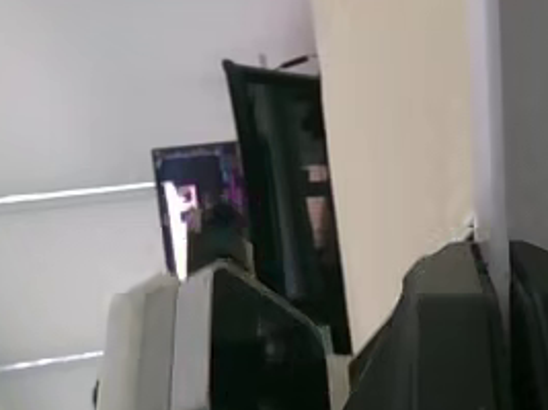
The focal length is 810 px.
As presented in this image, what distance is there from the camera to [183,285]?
184 millimetres

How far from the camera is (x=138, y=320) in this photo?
0.597 feet

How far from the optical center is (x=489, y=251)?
84mm

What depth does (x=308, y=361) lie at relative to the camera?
18.2 centimetres

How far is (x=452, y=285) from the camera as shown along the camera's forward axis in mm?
77

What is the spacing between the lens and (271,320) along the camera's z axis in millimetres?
182

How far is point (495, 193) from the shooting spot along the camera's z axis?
0.285ft

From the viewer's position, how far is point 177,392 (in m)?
0.163

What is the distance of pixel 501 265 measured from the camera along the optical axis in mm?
82
